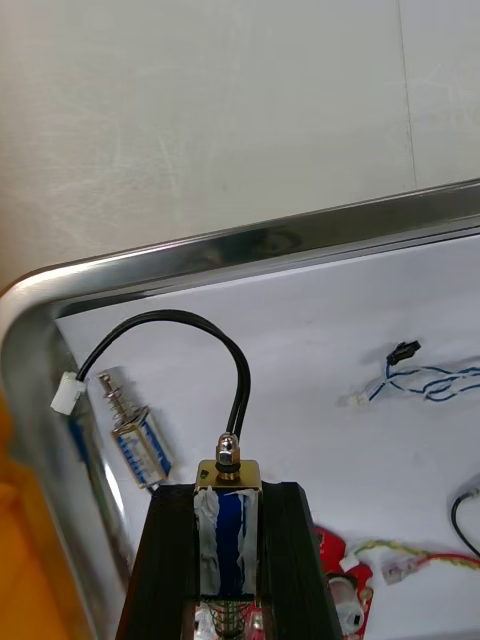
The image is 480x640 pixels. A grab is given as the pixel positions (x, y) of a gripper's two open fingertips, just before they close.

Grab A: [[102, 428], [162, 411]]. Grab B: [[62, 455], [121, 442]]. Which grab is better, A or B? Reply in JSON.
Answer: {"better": "A", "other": "finger_hits_object"}

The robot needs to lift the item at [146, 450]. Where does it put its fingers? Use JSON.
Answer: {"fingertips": [[97, 440], [171, 407]]}

